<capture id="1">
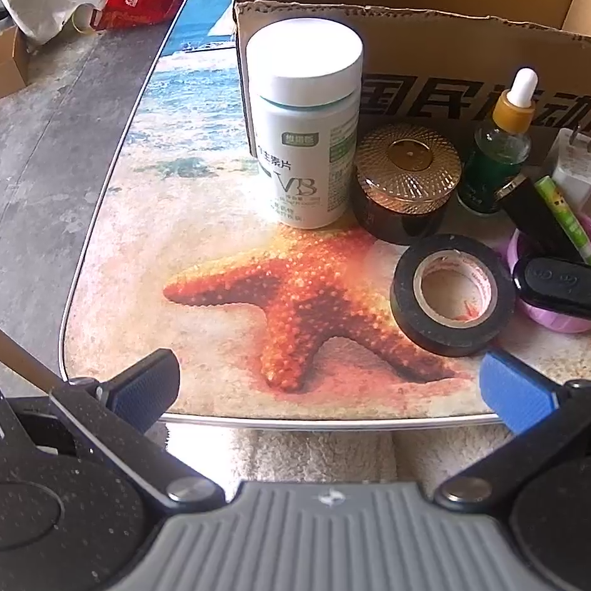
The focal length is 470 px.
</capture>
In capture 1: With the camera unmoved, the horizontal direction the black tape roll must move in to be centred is left.
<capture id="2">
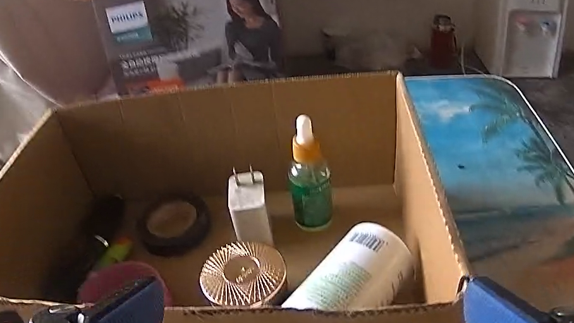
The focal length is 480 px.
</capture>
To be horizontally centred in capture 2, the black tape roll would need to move right.
